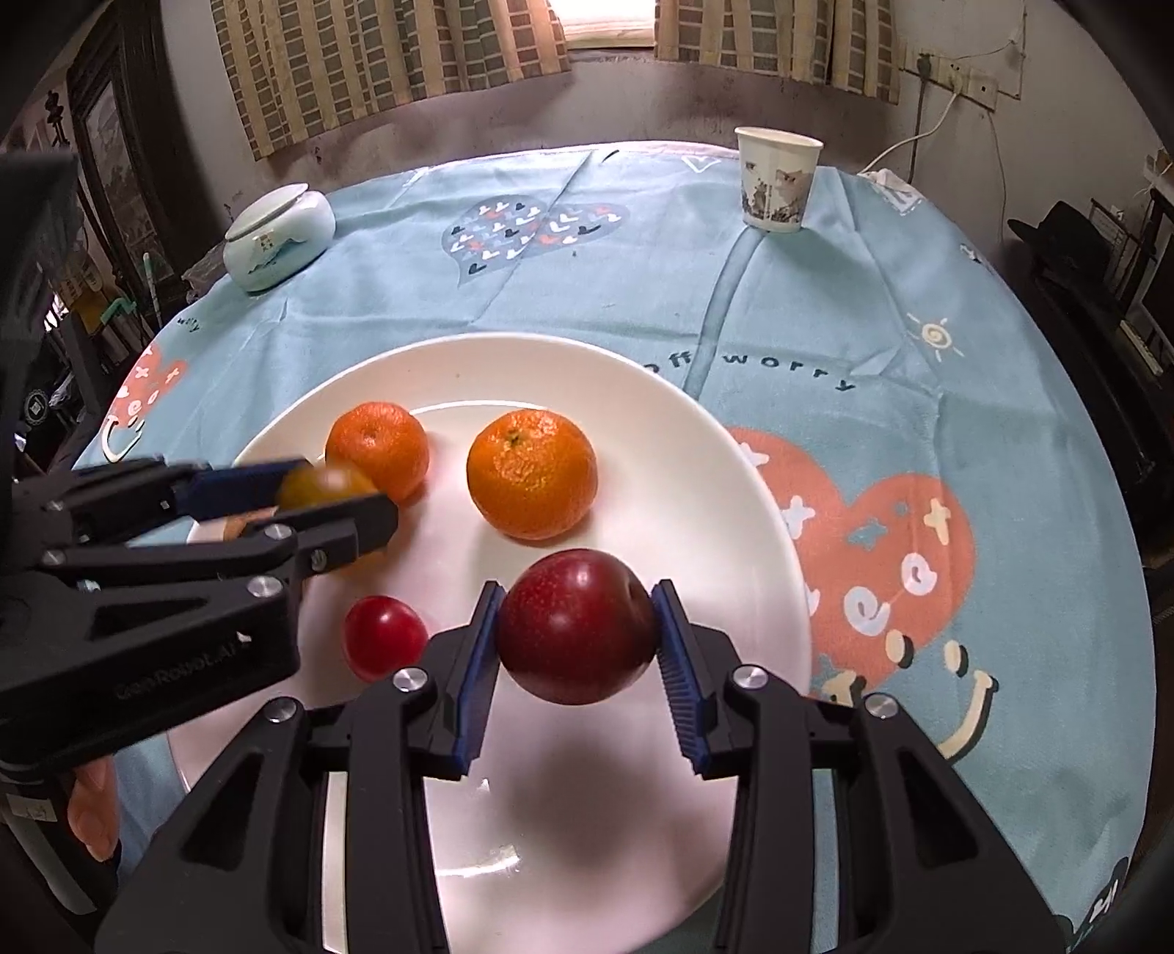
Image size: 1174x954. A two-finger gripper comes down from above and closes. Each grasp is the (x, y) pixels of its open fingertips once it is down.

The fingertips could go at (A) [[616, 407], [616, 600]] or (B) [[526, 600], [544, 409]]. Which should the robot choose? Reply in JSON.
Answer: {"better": "B", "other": "slips"}

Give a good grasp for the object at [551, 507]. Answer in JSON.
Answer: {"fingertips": [[451, 522], [623, 464]]}

